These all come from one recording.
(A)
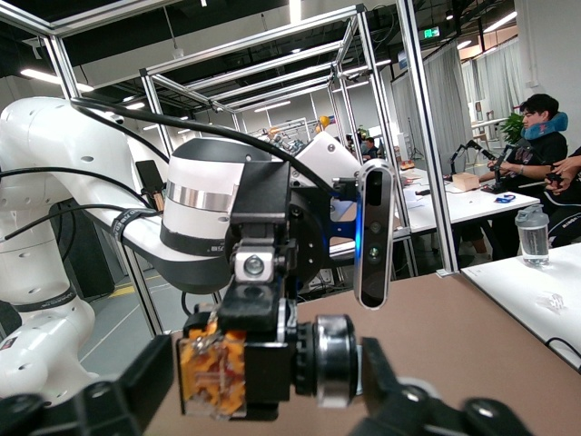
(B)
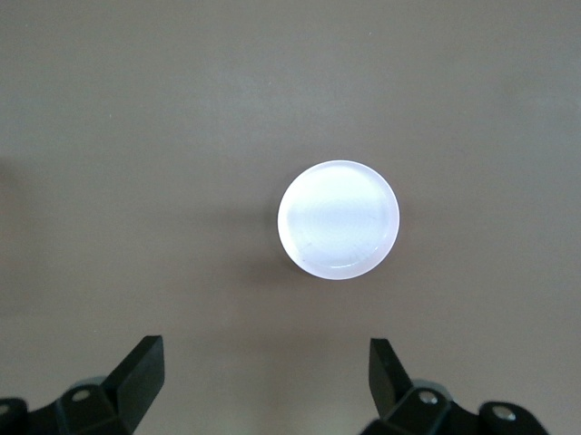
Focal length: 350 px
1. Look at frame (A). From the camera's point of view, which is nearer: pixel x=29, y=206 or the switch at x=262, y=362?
the switch at x=262, y=362
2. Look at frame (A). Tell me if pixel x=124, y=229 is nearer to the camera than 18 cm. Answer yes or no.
no
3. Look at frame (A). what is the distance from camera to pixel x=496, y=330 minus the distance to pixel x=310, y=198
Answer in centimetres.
67.1 cm
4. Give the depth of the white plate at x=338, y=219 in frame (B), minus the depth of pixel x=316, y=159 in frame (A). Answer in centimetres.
29.8 cm
